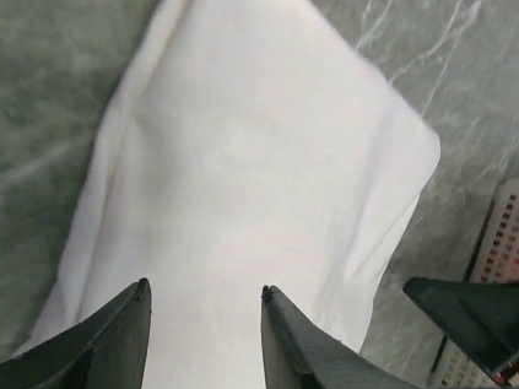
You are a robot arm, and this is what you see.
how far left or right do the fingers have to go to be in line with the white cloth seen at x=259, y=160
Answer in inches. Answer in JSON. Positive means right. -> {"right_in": 0.9}
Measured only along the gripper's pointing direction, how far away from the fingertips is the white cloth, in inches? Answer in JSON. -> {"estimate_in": 4.4}
